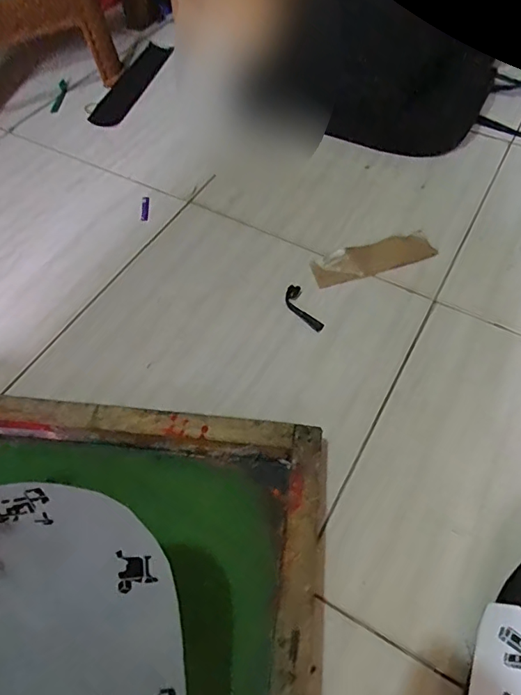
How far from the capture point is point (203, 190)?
0.80 metres

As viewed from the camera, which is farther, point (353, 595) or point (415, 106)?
point (415, 106)

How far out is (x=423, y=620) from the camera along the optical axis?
0.45 meters

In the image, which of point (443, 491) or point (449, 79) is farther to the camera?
point (449, 79)

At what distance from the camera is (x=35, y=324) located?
25.29 inches

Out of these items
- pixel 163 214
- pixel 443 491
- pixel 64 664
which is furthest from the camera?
pixel 163 214

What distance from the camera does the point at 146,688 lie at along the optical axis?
320mm

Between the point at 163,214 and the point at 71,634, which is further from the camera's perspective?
the point at 163,214

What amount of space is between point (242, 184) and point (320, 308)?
0.28 m

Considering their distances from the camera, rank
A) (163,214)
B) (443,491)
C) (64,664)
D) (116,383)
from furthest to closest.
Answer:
(163,214)
(116,383)
(443,491)
(64,664)

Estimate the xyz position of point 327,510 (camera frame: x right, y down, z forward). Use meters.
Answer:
(0.069, 0.168, 0.504)

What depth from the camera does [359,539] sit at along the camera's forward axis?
49.0cm

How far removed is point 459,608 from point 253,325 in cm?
38.0

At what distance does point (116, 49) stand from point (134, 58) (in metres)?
0.06

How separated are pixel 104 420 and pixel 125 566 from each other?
212 millimetres

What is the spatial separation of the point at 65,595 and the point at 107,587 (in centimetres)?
2.9

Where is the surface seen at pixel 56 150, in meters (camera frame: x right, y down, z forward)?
(-0.358, -0.347, 0.858)

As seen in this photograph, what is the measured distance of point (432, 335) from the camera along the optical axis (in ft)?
2.05

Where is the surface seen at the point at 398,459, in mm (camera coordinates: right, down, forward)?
(151, 123, 532)

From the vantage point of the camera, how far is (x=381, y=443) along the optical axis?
1.791 feet

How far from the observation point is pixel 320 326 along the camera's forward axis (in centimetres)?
63.7

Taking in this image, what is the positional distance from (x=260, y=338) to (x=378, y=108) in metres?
0.49

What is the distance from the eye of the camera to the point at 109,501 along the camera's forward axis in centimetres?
32.5
